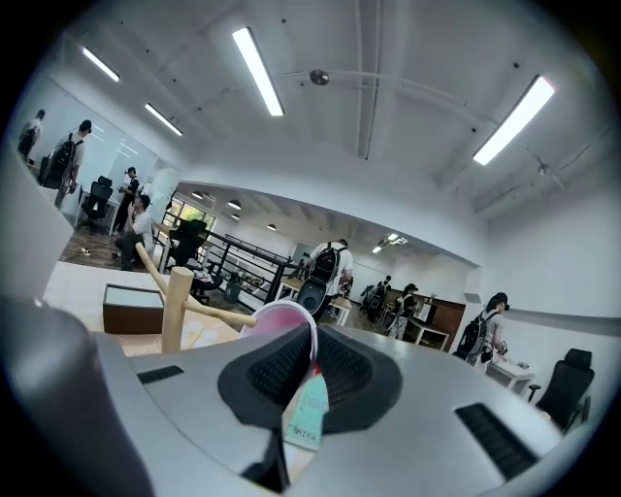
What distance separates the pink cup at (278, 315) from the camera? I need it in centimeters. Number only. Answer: 12.4
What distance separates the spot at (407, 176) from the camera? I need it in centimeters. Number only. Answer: 251.9
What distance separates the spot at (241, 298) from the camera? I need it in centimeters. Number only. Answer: 254.5
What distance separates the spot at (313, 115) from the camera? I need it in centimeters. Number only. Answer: 224.1
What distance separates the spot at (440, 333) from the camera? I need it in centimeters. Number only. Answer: 232.0
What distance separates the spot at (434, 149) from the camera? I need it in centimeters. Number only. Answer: 184.0
